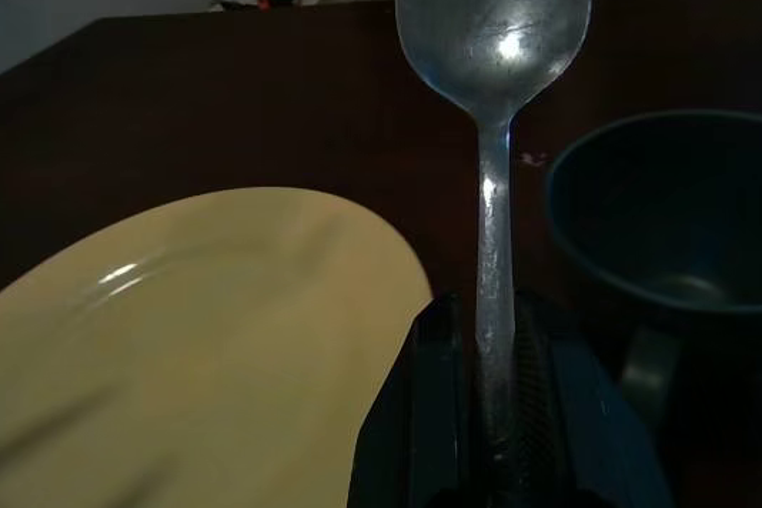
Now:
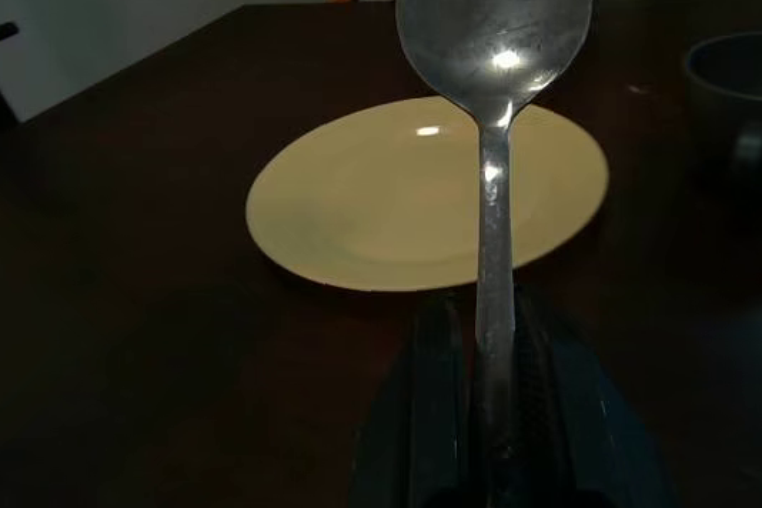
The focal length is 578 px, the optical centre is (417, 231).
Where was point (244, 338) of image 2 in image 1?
out of view
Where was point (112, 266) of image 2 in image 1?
out of view
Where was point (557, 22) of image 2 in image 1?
moved
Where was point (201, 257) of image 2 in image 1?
out of view
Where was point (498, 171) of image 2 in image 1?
moved
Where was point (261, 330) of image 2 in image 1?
out of view
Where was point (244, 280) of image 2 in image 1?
out of view
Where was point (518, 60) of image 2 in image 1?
moved
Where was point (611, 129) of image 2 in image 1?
hidden
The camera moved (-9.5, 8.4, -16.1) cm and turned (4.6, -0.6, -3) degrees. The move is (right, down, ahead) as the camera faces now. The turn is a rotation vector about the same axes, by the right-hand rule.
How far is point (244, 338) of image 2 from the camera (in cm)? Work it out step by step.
Match in image 1: out of view, so can't triangulate
Estimated depth ≈ 28.0 cm
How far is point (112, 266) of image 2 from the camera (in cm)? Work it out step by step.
Match in image 1: out of view, so can't triangulate
Estimated depth ≈ 35.3 cm
